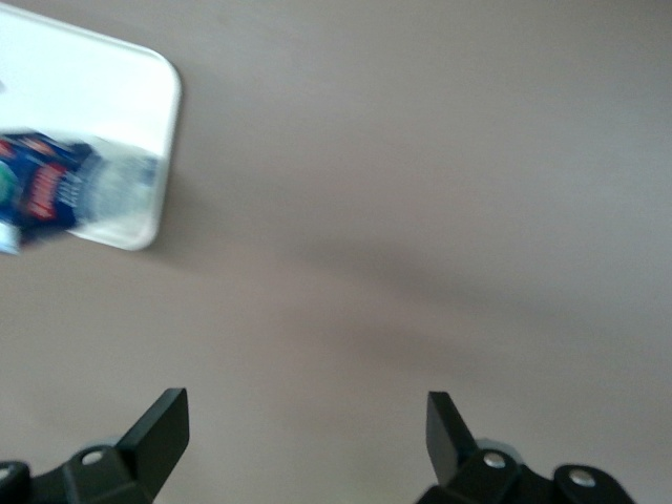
If I draw an arrow from the gripper to the milk at column 46, row 195, does it point left or right? -> Left
Would the horizontal pixel coordinate of the centre be smaller than that of the tray at column 100, row 79? -> No
Which sideways direction, right or left, would bring the gripper nearer to the milk at column 46, row 195 as the camera sees it? -> Left
